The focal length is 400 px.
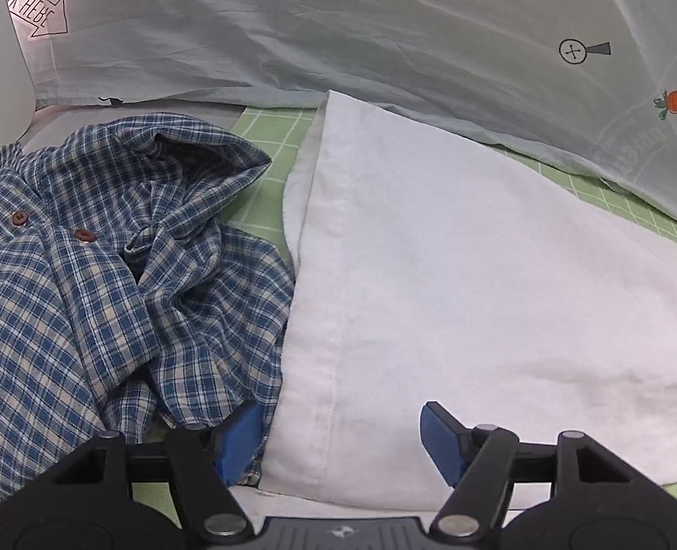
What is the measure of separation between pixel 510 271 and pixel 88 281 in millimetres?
245

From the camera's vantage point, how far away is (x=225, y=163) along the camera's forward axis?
0.252 metres

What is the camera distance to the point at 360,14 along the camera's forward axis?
0.286 m

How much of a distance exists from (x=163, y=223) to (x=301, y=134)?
0.533ft

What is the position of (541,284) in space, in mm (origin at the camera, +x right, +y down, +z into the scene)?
(138, 4, 243)

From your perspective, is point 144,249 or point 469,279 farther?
point 469,279

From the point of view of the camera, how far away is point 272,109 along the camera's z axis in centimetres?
34.9

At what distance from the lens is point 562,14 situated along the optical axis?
0.239 meters

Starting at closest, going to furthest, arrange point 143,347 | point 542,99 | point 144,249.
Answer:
point 143,347 < point 144,249 < point 542,99

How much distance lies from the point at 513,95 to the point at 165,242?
323mm

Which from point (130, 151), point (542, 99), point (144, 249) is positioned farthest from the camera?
point (542, 99)

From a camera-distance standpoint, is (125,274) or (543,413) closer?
(125,274)

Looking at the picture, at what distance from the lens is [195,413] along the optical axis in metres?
0.141

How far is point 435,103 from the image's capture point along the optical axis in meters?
0.344

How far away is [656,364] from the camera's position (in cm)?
21.7

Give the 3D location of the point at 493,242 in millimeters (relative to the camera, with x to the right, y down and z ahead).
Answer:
(106, -24, 256)

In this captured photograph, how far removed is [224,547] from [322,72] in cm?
36.8

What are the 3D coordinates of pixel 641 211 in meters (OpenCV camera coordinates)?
(0.324, -0.078, 0.327)

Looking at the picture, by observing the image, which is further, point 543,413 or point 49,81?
point 49,81

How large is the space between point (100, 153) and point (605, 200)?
1.432 feet

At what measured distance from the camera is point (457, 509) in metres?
0.060

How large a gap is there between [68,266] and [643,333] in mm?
366

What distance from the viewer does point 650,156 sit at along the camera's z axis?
32.3 cm
